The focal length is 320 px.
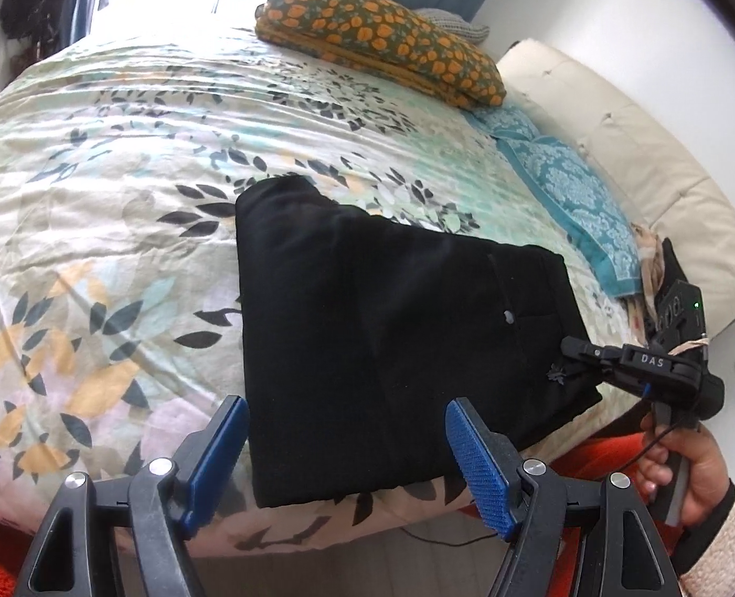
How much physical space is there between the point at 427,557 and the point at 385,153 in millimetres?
841

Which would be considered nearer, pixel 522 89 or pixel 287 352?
pixel 287 352

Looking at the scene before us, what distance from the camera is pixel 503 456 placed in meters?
0.077

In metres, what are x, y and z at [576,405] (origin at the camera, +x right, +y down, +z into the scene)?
(0.200, 0.097, 0.248)

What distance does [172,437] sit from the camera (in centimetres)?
14.1

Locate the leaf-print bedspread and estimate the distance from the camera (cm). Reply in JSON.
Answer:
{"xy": [103, 189], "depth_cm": 22.0}

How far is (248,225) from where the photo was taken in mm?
227

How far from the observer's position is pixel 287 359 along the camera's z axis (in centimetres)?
17.5

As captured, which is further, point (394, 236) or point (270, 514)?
point (394, 236)

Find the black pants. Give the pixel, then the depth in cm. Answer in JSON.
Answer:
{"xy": [380, 336], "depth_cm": 20.4}

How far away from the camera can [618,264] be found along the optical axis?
64.0cm

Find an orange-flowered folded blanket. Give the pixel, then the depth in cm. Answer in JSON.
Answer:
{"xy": [380, 37], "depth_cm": 79.4}

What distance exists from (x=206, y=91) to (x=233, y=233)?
36.9 centimetres

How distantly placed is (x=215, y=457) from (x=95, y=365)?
0.453ft

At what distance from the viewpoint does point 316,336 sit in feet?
0.613

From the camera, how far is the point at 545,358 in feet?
0.843

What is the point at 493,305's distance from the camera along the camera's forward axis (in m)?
0.263

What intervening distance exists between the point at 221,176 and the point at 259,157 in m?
0.068

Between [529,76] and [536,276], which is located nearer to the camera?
[536,276]

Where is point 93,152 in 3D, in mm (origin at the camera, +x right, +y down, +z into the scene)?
(-309, -175, 242)

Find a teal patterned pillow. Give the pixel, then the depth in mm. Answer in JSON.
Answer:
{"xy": [565, 189], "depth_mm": 817}

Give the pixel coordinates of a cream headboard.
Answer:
[637, 152]
